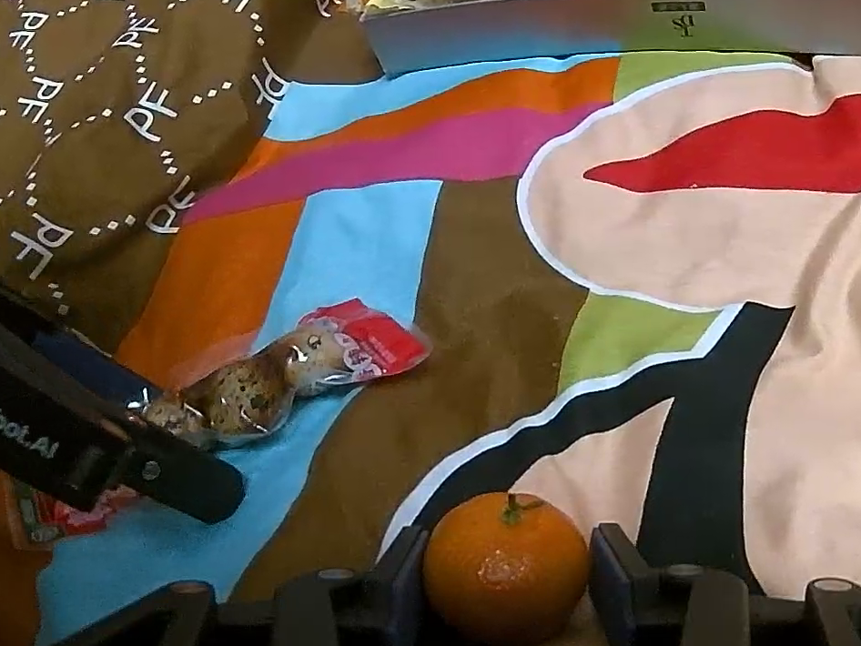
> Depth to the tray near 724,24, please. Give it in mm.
around 252mm
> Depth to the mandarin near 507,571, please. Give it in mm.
around 121mm
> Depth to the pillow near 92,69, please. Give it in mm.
around 313mm
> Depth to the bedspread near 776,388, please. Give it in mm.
around 183mm
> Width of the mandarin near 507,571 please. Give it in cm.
around 3.2cm
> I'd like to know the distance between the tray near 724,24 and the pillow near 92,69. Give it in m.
around 0.348m
